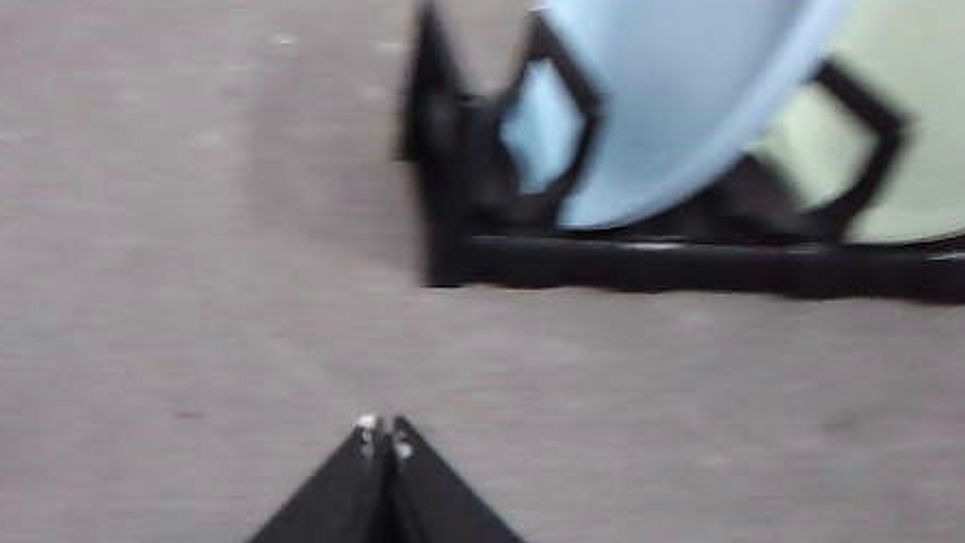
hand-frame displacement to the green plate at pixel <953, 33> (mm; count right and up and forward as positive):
(+255, +9, +334)
